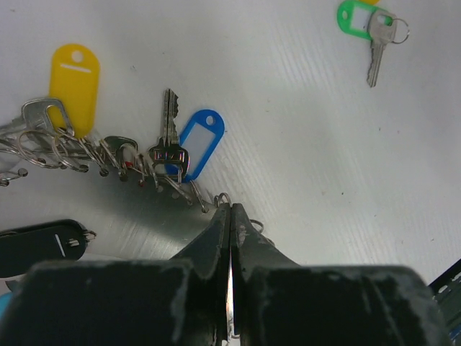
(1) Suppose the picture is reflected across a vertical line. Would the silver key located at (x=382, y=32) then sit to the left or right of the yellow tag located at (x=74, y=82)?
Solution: left
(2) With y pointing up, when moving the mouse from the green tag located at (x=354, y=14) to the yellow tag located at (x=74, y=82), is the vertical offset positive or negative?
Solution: negative
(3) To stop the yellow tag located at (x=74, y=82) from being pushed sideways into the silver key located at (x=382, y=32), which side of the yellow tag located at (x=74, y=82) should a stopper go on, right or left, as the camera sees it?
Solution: right
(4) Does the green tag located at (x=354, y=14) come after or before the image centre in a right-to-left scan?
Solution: before
